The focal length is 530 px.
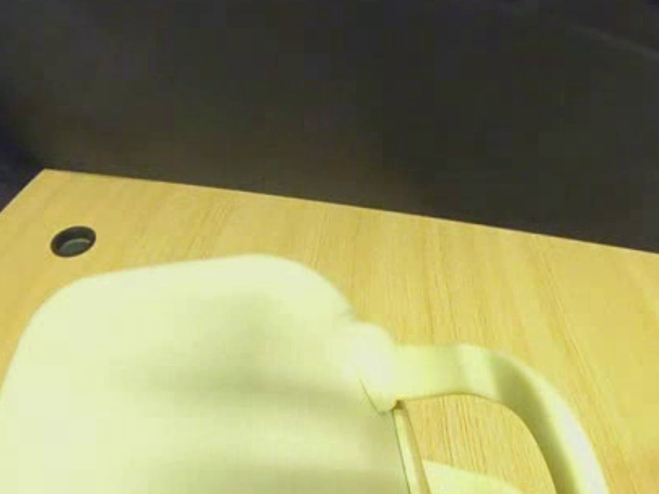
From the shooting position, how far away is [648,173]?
54.5 centimetres

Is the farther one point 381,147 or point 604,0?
point 381,147

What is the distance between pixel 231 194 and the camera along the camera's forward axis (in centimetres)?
73.7

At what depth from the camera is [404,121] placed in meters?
0.56

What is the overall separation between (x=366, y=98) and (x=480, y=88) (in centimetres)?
12.2

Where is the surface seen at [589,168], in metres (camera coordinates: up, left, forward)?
(0.113, -0.303, 0.561)

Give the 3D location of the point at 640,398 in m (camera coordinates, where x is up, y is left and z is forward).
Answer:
(-0.189, -0.320, 0.459)

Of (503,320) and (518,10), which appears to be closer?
(518,10)

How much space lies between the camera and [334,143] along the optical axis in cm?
60.2

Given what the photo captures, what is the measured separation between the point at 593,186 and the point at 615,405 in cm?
30.8

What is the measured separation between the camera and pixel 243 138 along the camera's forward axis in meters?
0.62

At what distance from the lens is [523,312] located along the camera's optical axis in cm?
57.7

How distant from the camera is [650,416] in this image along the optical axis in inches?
17.21

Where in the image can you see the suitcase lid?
[184,486]

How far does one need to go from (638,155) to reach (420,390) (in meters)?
0.52

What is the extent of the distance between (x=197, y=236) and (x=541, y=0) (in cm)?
49.3

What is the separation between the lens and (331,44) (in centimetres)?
51.0

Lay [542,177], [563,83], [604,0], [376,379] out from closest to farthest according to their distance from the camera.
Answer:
1. [376,379]
2. [604,0]
3. [563,83]
4. [542,177]
